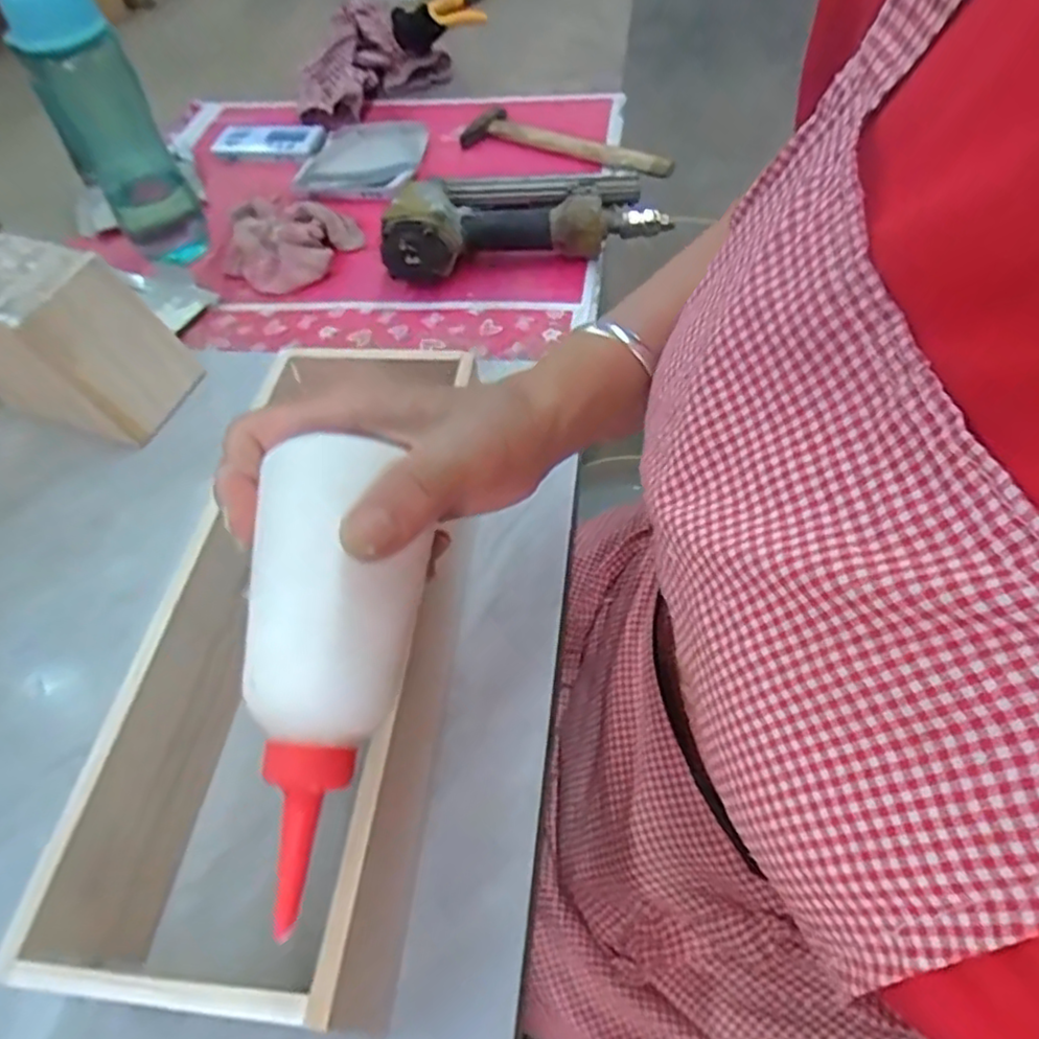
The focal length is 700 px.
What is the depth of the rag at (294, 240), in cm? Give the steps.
Endpoints: (228, 246), (364, 246)
Real size ≈ 13.3 cm
Size in the image = 364 − 228 = 136 px
Depth = focal length × real size ÷ size in the image = 700 × 13.3 ÷ 136 = 68.5 cm
